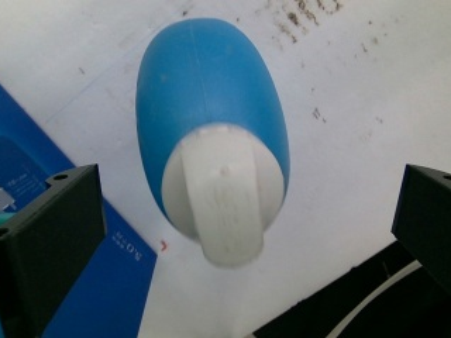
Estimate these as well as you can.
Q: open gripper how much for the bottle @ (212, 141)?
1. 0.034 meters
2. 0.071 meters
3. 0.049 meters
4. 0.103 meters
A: 3
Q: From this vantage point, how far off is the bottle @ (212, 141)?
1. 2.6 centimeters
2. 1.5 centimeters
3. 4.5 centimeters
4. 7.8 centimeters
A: 4
